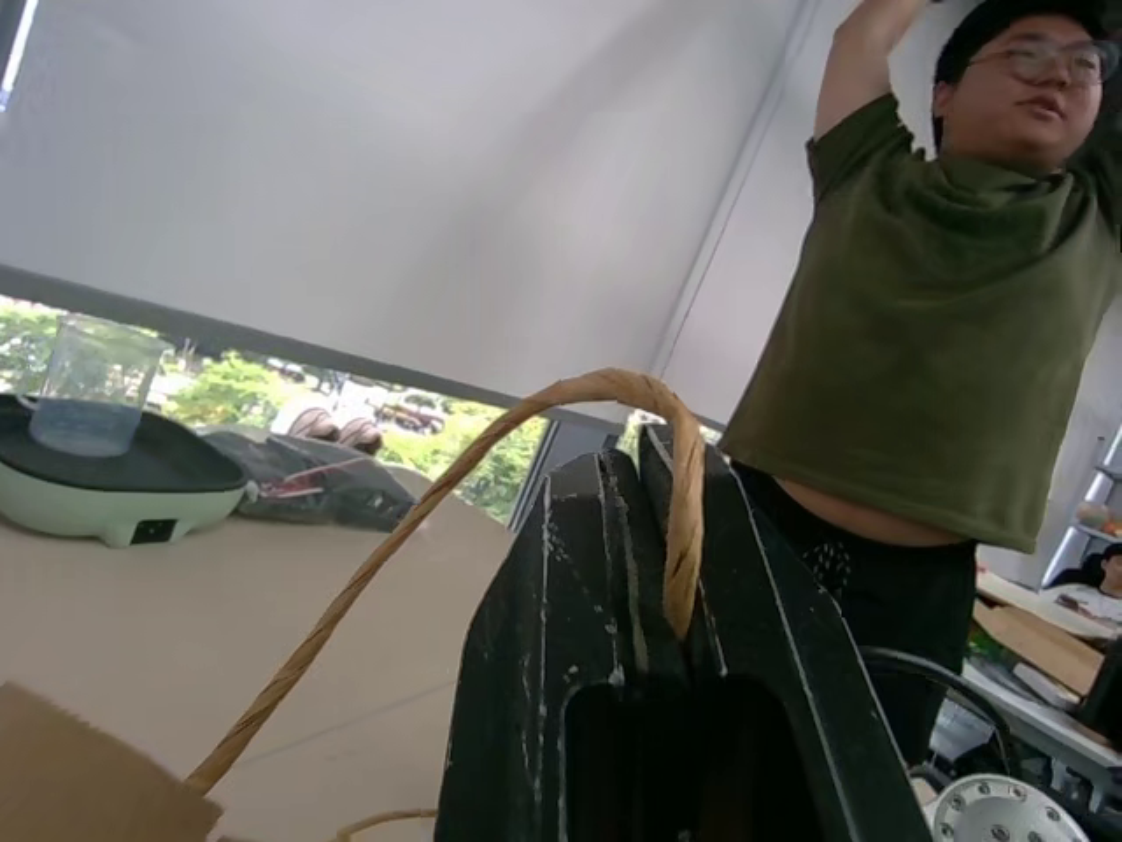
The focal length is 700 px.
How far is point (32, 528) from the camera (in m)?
0.438
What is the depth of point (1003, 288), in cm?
83.9
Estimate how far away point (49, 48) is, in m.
0.571
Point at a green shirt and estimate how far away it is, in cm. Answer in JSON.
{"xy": [914, 386], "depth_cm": 86.7}
